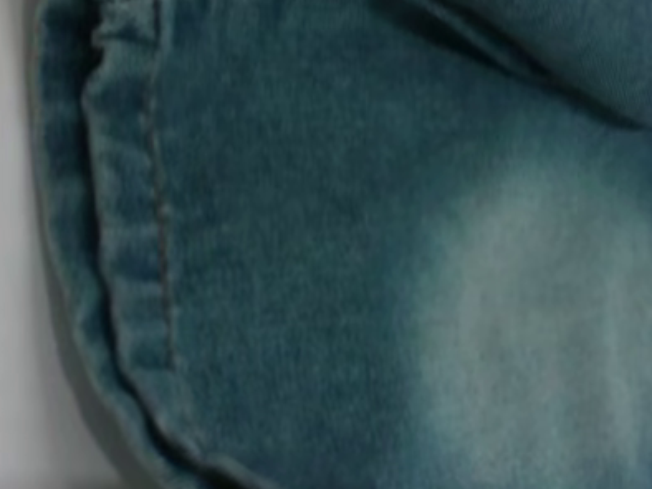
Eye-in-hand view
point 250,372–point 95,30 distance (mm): 76
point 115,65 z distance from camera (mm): 189
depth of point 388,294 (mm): 244
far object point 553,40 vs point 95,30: point 553,40
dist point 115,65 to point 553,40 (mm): 136
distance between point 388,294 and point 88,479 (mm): 90
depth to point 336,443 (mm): 224
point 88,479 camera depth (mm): 182
